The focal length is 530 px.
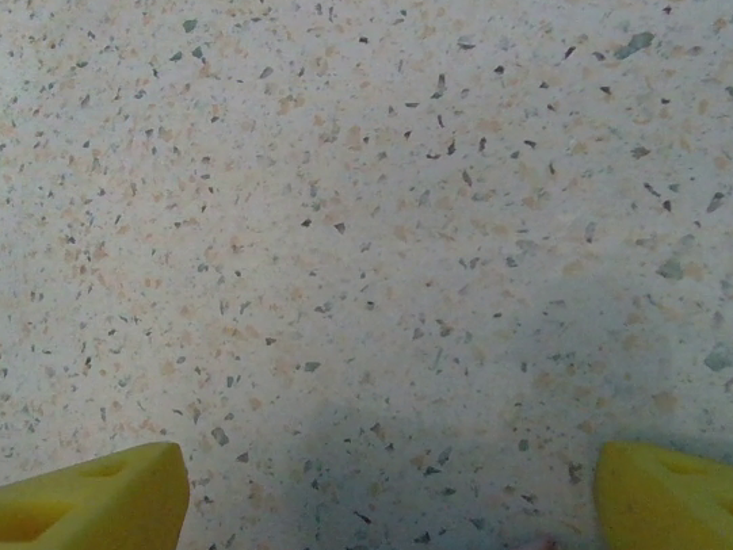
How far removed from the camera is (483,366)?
0.342 ft

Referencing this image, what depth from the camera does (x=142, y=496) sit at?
0.265ft

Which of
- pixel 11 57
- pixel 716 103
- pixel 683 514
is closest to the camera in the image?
pixel 683 514

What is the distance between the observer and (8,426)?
0.148m

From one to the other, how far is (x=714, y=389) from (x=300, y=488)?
83 mm

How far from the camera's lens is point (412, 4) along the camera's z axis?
119 millimetres

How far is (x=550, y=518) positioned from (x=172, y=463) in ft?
0.224

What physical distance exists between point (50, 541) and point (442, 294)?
0.246ft

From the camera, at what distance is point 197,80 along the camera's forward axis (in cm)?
13.8

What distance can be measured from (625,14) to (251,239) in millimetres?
93

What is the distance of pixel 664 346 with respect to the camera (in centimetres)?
9.3

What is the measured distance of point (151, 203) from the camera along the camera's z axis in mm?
139

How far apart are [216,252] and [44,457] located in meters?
0.074

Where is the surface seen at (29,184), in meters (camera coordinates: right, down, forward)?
(-0.098, -0.026, 0.156)

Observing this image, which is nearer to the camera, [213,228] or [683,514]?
[683,514]

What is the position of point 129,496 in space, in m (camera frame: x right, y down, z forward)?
(-0.034, 0.032, 0.077)

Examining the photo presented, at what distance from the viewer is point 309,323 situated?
0.389 ft

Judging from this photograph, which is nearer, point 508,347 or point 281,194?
point 508,347

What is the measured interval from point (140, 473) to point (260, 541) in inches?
1.87

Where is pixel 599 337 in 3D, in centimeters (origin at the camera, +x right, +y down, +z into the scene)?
(4.3, 1.2, 9.7)

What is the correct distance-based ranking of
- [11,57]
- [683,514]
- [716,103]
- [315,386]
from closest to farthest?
[683,514], [716,103], [315,386], [11,57]

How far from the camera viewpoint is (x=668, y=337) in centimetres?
9.3
